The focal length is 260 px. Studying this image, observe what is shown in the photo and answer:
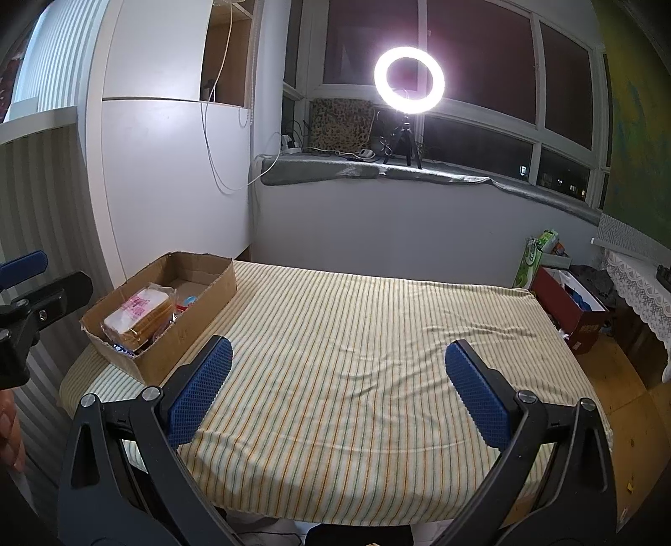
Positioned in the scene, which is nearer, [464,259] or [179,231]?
[179,231]

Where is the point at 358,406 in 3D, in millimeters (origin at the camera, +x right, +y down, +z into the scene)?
(24, 152, 250)

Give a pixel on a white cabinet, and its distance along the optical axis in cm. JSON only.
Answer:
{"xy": [168, 181], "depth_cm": 45.7}

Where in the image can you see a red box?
[574,311]

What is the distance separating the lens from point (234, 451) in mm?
186

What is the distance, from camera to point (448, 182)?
77.3 cm

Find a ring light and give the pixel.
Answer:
(409, 80)

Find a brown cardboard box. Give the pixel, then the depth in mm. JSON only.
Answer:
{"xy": [218, 290], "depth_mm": 358}

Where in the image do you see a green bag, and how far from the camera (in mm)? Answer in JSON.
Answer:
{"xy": [537, 256], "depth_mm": 742}

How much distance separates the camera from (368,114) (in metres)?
1.278

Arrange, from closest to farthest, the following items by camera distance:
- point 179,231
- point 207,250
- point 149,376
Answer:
point 149,376
point 179,231
point 207,250

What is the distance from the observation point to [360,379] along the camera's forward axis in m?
0.284

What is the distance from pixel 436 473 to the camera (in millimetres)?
171

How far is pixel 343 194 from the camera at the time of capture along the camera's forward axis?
2.768 ft

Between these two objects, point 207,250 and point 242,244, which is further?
point 242,244

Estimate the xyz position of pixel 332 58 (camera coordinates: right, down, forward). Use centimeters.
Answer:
(-2.3, -125.1, 119.3)

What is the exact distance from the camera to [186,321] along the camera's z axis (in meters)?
0.281

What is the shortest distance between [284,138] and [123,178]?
916 millimetres

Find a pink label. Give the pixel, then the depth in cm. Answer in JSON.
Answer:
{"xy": [136, 313], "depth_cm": 25.9}

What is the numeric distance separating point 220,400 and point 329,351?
153 millimetres

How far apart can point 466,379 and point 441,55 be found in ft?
5.795

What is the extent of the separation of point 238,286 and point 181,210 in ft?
0.864

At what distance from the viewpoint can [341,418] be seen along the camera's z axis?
23.6 cm
